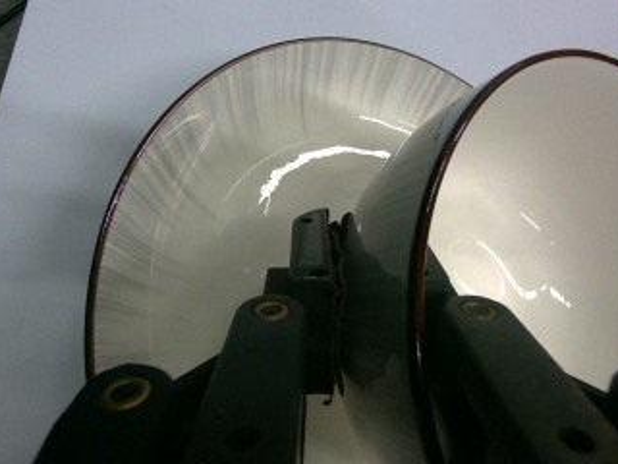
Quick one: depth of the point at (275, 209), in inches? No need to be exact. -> 5 inches.
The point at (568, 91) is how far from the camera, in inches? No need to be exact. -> 5 inches.
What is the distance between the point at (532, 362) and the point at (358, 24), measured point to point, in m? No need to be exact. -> 0.18 meters.
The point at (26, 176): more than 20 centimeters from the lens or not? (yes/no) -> No.
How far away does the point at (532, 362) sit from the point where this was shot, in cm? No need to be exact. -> 6 centimeters.
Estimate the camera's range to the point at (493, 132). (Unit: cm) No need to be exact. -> 14 centimeters.
